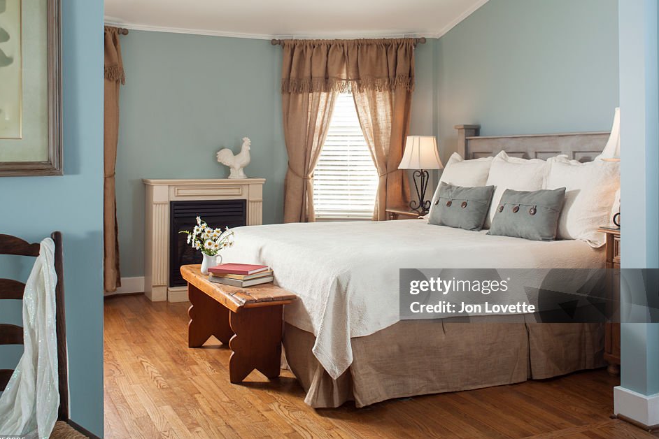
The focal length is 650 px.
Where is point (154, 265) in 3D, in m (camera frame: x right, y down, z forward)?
(-1.49, 0.39, 5.58)

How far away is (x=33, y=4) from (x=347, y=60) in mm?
4318

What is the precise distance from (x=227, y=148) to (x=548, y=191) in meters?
3.15

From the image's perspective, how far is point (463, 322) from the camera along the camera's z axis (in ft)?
11.0

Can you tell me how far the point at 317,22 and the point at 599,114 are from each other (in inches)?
104

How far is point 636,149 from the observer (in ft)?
9.46

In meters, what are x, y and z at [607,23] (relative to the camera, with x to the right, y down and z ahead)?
(1.86, -1.31, 4.38)

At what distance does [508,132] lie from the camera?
5.31m

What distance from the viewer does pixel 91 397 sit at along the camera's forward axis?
223 centimetres

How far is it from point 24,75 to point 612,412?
2.84 m

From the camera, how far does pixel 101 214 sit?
214 centimetres

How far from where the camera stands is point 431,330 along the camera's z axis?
327 centimetres

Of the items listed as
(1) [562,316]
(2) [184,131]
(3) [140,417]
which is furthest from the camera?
(2) [184,131]

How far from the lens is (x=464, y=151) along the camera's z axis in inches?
221

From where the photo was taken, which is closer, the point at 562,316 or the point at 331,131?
the point at 562,316

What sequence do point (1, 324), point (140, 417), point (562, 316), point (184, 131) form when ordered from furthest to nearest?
point (184, 131), point (562, 316), point (140, 417), point (1, 324)

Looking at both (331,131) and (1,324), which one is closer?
(1,324)

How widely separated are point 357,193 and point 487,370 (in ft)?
10.4

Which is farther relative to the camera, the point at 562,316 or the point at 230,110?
the point at 230,110

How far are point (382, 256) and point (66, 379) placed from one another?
1658mm

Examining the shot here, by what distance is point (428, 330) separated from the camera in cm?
327

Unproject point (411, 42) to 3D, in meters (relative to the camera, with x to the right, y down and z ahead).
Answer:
(0.76, -1.66, 6.12)

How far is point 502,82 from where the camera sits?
5393mm
